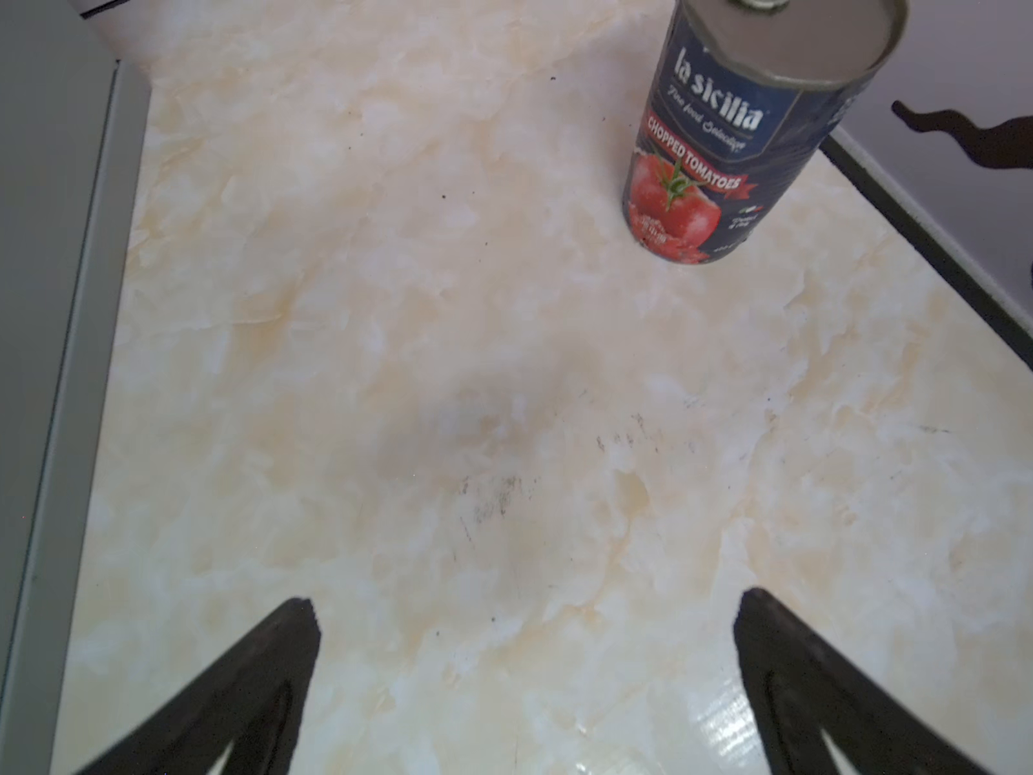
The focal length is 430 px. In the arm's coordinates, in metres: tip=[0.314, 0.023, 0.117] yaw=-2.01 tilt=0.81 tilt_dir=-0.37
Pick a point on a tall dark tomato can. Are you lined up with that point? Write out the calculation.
Tall dark tomato can: at (748, 134)
Going straight down, the gripper lands at: (536, 571)
Offset right in the image ≈ 0.081 m
Offset up in the image ≈ 0.142 m
Image right, in the arm's axes = (cos(yaw), sin(yaw)) = (cos(-2.01), sin(-2.01)) = (-0.425, -0.905)
Image up, in the arm's axes = (-sin(yaw), cos(yaw)) = (0.905, -0.425)
Move = offset right * image right + offset up * image up = 0.081 * (-0.425, -0.905) + 0.142 * (0.905, -0.425) = (0.094, -0.134) m
New position = tip + move = (0.314, 0.023) + (0.094, -0.134) = (0.408, -0.111) m
Distance to move = sqrt(0.094^2 + (-0.134)^2) = 0.164 m
Lined up (within 0.02 m)? 0.164 >= 0.02, so no
